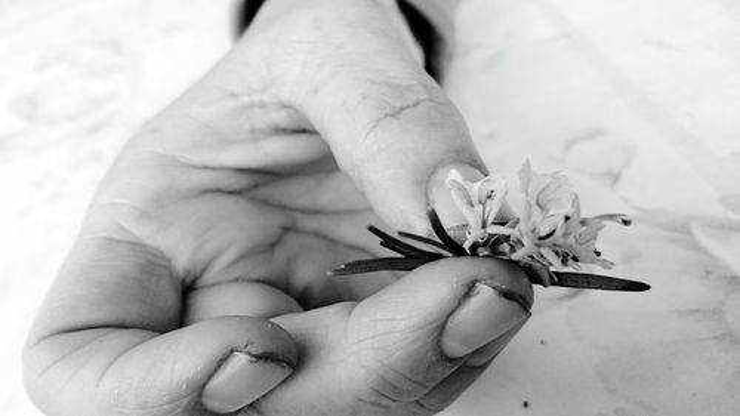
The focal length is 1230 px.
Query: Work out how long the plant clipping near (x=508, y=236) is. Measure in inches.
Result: 1.8 in
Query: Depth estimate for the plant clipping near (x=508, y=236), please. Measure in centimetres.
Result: 19.2 cm
